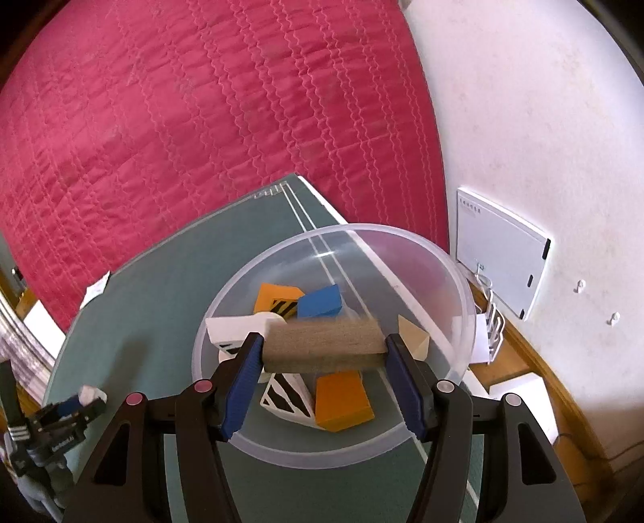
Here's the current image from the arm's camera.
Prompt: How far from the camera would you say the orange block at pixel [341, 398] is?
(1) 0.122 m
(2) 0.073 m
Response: (1) 0.122 m

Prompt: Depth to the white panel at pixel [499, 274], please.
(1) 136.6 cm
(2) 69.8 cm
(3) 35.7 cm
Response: (2) 69.8 cm

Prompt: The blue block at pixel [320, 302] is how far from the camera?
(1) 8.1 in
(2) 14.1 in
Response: (1) 8.1 in

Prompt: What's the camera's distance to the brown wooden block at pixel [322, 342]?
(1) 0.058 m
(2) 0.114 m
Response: (2) 0.114 m

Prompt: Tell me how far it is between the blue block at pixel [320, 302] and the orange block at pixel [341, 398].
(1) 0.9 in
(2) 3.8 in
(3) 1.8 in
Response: (2) 3.8 in

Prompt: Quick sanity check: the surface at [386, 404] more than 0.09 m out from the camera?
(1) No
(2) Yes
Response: (2) Yes

